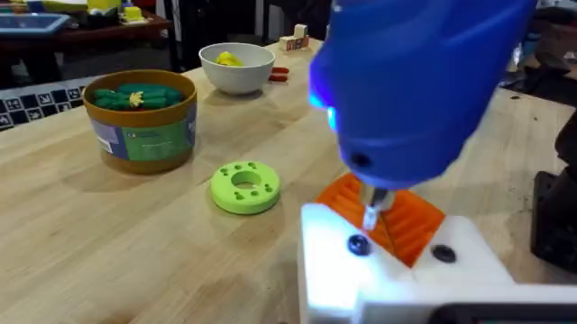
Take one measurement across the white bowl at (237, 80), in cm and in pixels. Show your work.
Actual span: about 13.0 cm
Edge pixels: (203, 67), (271, 67)
Span in pixels = 271 - 203 = 68 px
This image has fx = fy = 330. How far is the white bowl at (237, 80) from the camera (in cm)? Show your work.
Depth = focal length * actual span / span in pixels = 330 * 13.0 / 68 = 63.1 cm
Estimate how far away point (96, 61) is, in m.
3.09
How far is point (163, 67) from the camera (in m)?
3.11
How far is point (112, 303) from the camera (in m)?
0.29
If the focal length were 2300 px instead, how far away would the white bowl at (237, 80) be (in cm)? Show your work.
Depth = focal length * actual span / span in pixels = 2300 * 13.0 / 68 = 439.7 cm
